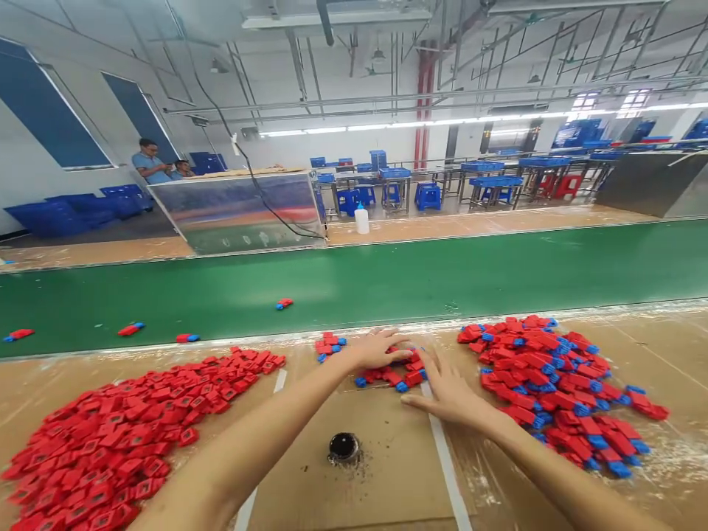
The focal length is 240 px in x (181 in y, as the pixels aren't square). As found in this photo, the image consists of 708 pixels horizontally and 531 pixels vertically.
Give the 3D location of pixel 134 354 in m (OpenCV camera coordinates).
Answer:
(-0.540, 0.290, 0.589)

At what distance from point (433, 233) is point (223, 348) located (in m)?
1.021

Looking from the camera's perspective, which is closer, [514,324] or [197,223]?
[514,324]

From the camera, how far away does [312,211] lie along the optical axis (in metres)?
1.001

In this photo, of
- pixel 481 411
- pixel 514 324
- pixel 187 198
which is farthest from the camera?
pixel 187 198

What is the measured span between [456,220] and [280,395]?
1.253 m

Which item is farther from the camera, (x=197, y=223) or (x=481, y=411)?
(x=197, y=223)

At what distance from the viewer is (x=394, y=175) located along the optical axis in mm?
3412

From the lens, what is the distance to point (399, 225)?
1.284 metres

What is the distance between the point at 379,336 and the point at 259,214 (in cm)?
84.1

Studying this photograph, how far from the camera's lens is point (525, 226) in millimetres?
1144

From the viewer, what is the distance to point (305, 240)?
3.619ft

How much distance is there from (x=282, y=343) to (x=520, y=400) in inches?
18.76

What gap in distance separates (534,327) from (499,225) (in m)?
0.909

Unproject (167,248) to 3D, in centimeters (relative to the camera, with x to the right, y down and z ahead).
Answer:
(-106.2, -13.1, 138.6)

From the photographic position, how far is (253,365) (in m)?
0.486

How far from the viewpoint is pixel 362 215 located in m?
1.173

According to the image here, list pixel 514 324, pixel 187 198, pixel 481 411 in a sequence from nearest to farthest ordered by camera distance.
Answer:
pixel 481 411 < pixel 514 324 < pixel 187 198

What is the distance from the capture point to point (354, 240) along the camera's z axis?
117.4cm

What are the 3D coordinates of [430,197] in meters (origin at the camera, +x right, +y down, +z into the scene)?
(1.360, -1.586, 4.152)

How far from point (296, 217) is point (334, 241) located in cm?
24.5

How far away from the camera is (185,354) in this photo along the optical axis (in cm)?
56.2
